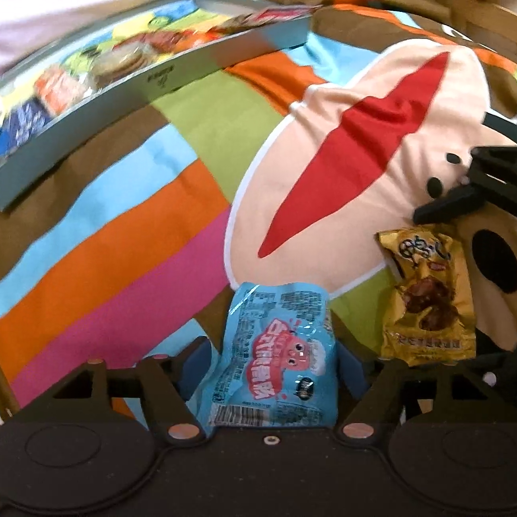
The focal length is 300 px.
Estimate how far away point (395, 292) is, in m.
0.165
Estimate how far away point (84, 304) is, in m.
0.151
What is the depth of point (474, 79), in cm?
19.0
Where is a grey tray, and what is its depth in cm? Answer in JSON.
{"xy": [173, 75], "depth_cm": 19.3}
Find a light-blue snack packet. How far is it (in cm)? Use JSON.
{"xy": [280, 358], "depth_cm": 13.5}
